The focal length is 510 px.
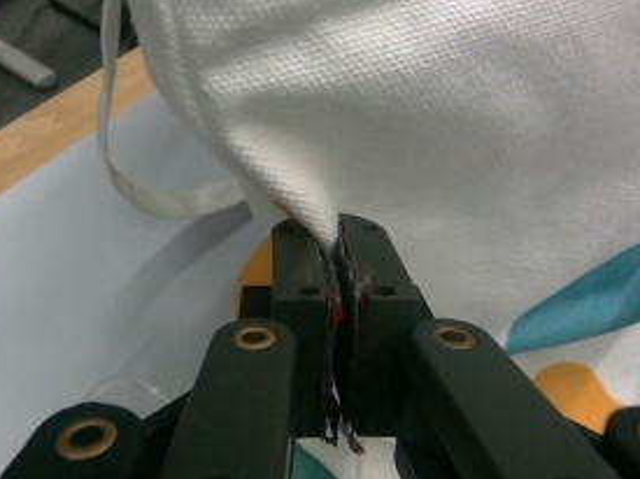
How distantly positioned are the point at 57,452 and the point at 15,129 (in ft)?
1.355

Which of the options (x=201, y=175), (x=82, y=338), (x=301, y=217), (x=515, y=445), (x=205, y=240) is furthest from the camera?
(x=201, y=175)

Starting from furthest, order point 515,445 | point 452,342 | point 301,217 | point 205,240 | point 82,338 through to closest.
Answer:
point 205,240
point 82,338
point 301,217
point 452,342
point 515,445

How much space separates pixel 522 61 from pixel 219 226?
0.229m

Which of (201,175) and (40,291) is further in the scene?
(201,175)

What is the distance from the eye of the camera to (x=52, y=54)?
1.457 metres

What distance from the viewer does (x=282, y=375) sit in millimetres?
65

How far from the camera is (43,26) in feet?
5.068

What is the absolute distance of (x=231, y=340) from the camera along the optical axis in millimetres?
72

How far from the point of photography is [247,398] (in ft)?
0.199

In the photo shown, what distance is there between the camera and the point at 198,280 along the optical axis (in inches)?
11.66

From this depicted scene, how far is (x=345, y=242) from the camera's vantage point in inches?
3.94

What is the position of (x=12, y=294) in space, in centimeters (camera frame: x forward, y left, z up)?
(27.2, 17.5, -3.1)

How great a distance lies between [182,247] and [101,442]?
0.859ft

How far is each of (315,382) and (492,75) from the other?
8.9 cm

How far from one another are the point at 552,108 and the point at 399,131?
0.178ft

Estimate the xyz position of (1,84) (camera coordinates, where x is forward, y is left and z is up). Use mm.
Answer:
(1339, 894, 434)

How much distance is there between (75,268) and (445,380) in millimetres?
275

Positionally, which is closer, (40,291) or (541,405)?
(541,405)

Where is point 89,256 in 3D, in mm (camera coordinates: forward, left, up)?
(295, 140, -11)

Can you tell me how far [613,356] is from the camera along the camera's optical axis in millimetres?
299

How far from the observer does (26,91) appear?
1334 mm

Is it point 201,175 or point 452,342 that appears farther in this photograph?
point 201,175
